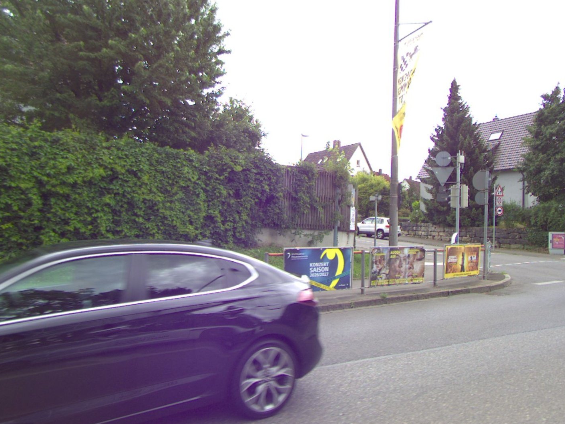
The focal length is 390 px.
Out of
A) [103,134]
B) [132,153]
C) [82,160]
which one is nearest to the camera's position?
[82,160]

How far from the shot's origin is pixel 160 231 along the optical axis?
34.2 feet

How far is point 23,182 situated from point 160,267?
23.8 feet

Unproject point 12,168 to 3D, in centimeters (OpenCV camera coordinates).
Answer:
(-595, -92, 842)

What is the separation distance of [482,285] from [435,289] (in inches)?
82.1

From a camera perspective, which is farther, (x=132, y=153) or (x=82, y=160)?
(x=132, y=153)

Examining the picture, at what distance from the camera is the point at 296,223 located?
1358cm

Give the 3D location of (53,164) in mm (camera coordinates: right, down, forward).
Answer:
(-5324, -1059, 8954)

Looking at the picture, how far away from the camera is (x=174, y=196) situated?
10.7 meters

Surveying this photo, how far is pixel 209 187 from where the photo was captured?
1150cm

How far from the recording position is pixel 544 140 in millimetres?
28690

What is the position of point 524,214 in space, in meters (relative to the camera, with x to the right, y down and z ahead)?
(17.36, 0.20, 29.32)

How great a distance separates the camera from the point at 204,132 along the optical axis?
14393 millimetres

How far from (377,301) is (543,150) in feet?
85.7

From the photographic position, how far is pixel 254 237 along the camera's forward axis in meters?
12.7

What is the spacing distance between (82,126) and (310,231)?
7.75 meters

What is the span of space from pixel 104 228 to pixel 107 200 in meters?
0.66

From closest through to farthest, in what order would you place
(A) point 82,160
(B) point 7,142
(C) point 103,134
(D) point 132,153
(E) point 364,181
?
1. (B) point 7,142
2. (A) point 82,160
3. (D) point 132,153
4. (C) point 103,134
5. (E) point 364,181

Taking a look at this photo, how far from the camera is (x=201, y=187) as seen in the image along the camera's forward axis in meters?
11.5

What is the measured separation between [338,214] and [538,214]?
20.3 metres

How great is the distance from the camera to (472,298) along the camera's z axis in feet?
29.8

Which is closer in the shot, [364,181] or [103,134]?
[103,134]

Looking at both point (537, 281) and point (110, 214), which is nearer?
point (110, 214)
